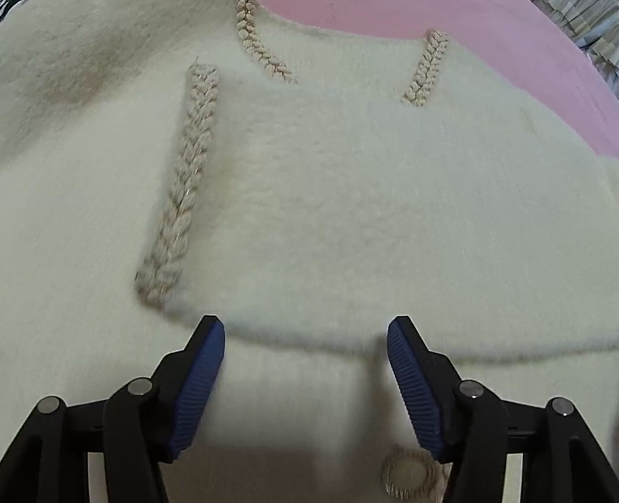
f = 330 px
Of the cream sweater at (358,208) and the spot at (126,340), which is a longer way from the camera?
Options: the cream sweater at (358,208) | the spot at (126,340)
Answer: the cream sweater at (358,208)
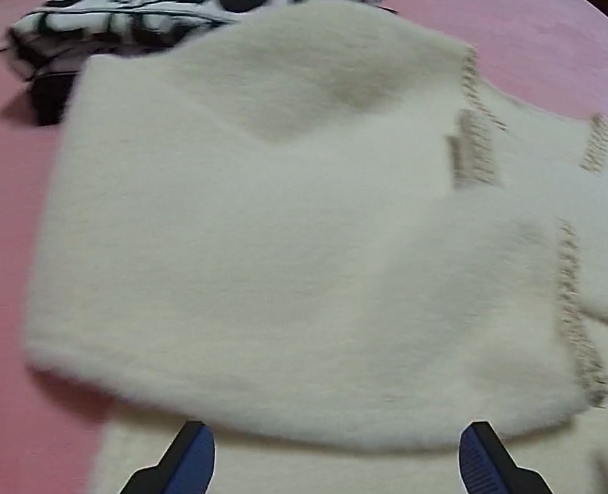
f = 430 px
Of the cream fluffy cardigan at (306,265) and the spot at (207,124), which is a longer way from the camera?
Options: the spot at (207,124) | the cream fluffy cardigan at (306,265)
Answer: the spot at (207,124)
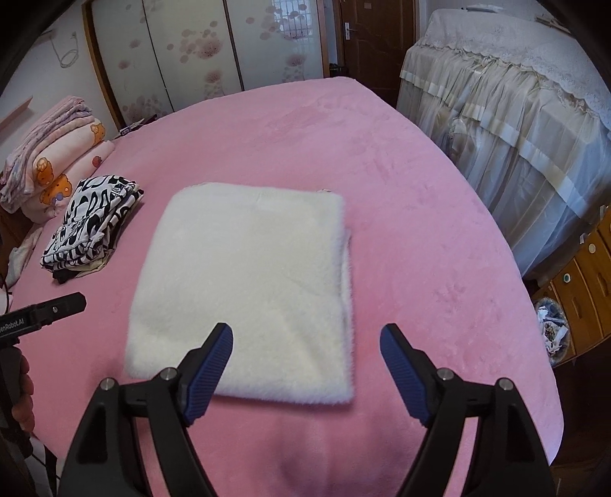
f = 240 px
Of the pink bed at (382,172) and the cream fluffy garment at (244,291), which is a longer way from the camera?
Options: the pink bed | the cream fluffy garment
Answer: the pink bed
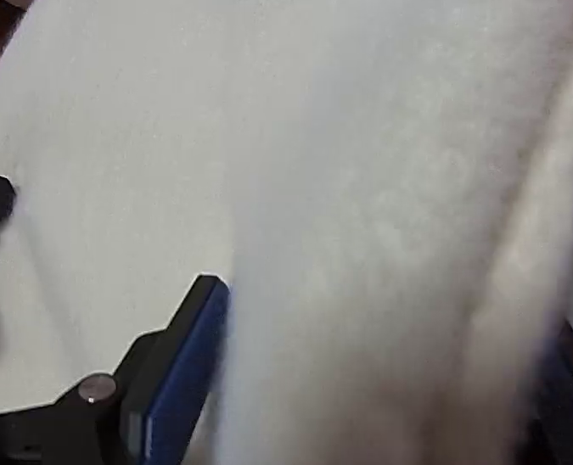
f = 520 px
Of the spot at (126,420) and the spot at (19,368), which is a longer way from the camera?
Options: the spot at (19,368) | the spot at (126,420)
Answer: the spot at (19,368)
